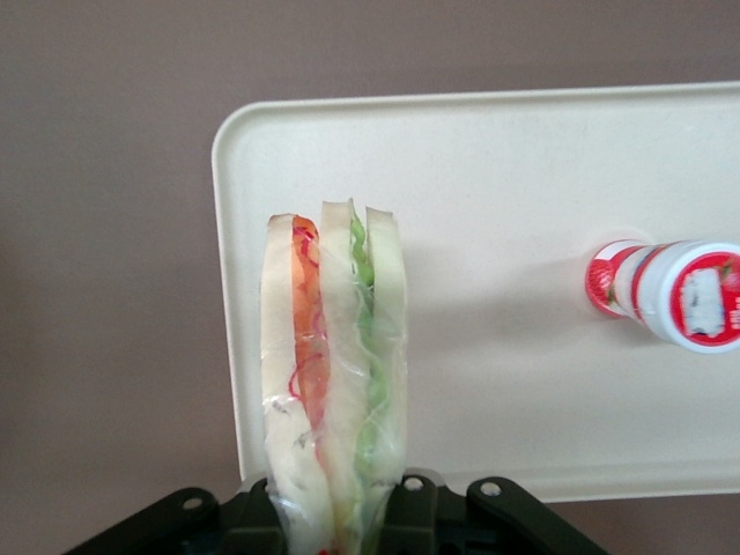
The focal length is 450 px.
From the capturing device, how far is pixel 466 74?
0.275 m

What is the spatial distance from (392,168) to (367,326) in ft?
0.546

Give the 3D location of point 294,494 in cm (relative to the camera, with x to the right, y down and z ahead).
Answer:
(-1.9, 5.1, 10.8)

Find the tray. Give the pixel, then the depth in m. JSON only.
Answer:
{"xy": [520, 208], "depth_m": 0.284}

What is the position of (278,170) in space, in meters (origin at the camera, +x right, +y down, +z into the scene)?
(-0.059, -0.071, 0.278)

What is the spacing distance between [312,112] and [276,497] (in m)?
0.229

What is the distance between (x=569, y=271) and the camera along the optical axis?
0.289 m

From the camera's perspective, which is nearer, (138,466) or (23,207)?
(23,207)

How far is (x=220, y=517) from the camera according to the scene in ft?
0.355

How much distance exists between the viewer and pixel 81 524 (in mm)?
308

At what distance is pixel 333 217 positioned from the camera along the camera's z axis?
6.13 inches

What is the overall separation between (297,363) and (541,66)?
24.7 cm

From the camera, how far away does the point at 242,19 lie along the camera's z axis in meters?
0.270

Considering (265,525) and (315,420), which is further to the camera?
(315,420)

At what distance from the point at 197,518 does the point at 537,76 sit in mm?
288

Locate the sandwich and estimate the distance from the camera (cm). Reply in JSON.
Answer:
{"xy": [337, 383], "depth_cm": 12.7}

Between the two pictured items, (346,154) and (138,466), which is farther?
(138,466)

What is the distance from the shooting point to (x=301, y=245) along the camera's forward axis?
14.7 cm

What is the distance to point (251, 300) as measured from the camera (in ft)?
0.941
